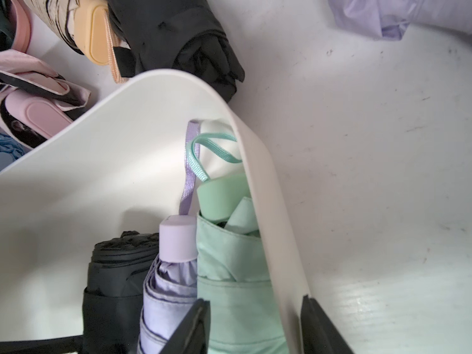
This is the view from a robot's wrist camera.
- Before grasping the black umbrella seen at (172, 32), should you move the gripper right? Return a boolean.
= false
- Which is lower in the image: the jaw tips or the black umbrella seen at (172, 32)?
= the jaw tips
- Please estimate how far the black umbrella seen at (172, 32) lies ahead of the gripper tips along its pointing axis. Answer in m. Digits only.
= 0.091
